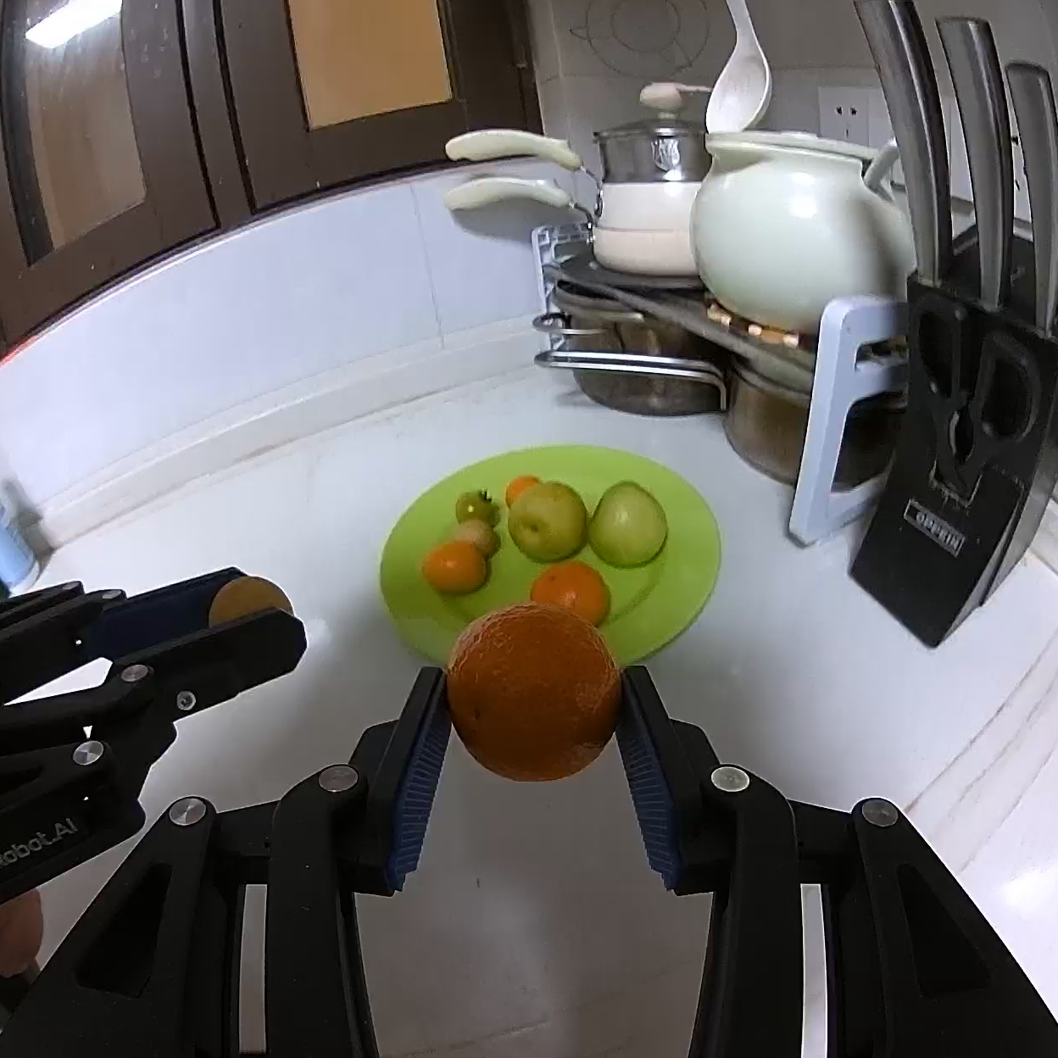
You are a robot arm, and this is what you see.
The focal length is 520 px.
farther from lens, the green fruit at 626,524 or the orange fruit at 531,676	the green fruit
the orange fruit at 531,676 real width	4 centimetres
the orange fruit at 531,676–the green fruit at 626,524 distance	21 centimetres
